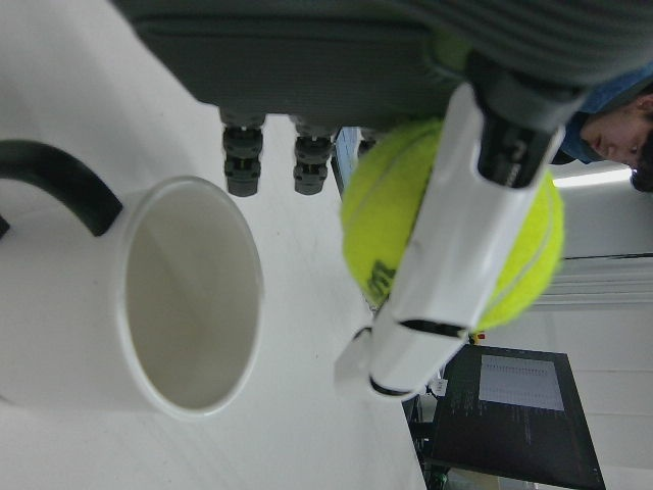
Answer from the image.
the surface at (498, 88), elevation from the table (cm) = 20
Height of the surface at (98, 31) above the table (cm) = 0
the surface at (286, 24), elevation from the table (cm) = 17
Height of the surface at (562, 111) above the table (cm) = 21
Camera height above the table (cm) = 20
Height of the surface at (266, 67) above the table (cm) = 16
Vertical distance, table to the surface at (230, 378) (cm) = 9
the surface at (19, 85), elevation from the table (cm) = 0
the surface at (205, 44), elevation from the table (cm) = 16
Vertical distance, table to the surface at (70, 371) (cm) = 6
